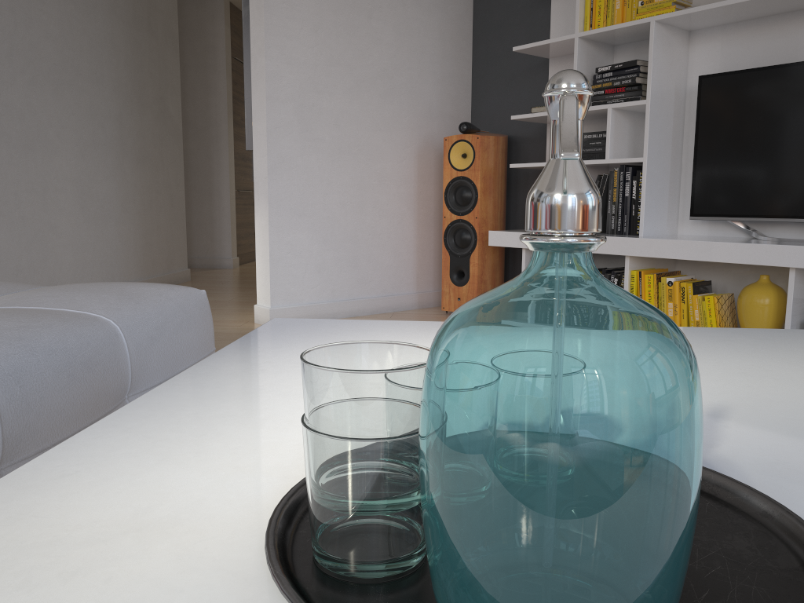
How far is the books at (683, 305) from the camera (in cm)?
304.0
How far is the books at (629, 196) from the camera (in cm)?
334.3
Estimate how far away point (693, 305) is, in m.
2.987
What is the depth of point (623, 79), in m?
3.299
